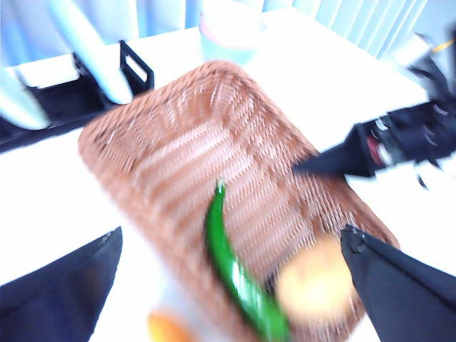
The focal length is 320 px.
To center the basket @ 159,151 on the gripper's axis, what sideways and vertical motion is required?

95 mm left / 49 mm down

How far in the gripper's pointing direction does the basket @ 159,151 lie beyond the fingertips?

280 mm

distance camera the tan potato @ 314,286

83 mm

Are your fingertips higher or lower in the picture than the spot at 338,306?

higher

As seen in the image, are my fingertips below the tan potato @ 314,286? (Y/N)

N

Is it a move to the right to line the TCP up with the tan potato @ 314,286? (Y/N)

Y

